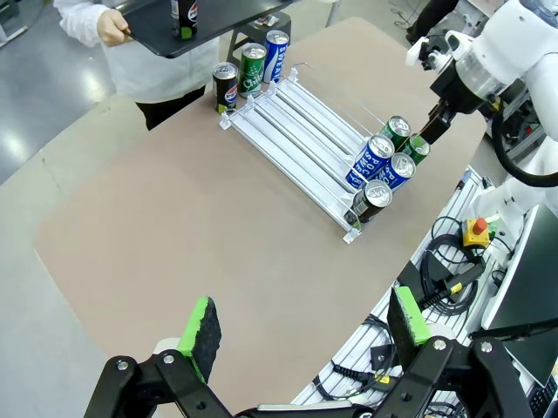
Input: which of the surface at (413, 179) and the surface at (121, 321) does the camera see from farther away
Output: The surface at (413, 179).
Input: What is the true 3D distance from the surface at (167, 336) to the surface at (129, 136)?
Output: ~56.1 inches.
Input: The surface at (291, 247) vs the surface at (7, 219): is the first one nearer the camera?
Output: Yes.
Input: What distance is the surface at (129, 136) from the camera at?
Output: ~63.2 inches.
Input: What's the distance to the surface at (167, 336) from the camera position?
Output: ~19.9 inches.
Input: How far from the camera would you say the surface at (180, 15) is?
Output: ~19.9 inches.
Input: The surface at (121, 321) to the surface at (291, 247), how far?
Output: ~13.8 inches.
